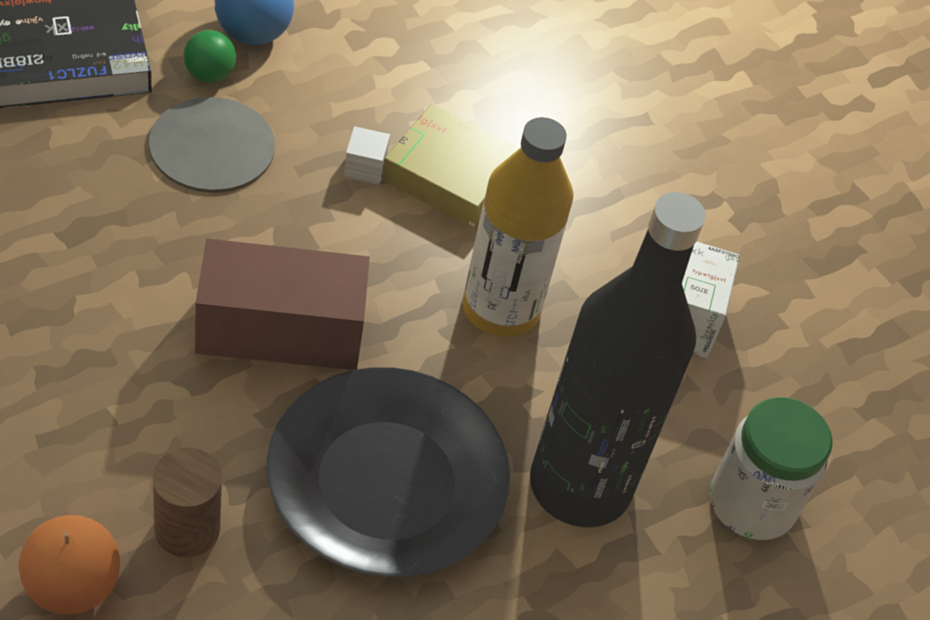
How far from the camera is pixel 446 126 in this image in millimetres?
1354

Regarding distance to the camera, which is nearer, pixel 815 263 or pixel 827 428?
pixel 827 428

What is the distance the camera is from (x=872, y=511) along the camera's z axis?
3.994ft

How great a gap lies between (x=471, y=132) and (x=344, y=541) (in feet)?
1.262

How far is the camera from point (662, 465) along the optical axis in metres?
1.217

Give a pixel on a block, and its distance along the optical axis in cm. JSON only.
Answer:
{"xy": [366, 155], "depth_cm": 132.1}

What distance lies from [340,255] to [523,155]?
0.536 feet

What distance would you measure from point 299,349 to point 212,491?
0.168 meters

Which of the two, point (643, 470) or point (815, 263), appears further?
point (815, 263)

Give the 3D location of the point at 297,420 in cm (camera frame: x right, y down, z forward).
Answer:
(-11.8, 7.8, 117.8)

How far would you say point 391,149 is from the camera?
1331 mm

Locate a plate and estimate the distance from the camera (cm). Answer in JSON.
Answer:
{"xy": [388, 471], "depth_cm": 117.8}

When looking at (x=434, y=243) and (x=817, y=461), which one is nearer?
(x=817, y=461)

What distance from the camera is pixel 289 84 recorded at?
4.582 feet

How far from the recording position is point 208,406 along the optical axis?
1.195m

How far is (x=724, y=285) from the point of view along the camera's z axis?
4.115ft

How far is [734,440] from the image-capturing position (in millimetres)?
1148

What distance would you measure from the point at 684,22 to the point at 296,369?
0.526 meters

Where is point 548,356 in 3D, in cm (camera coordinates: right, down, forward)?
(6.4, 3.5, 126.2)
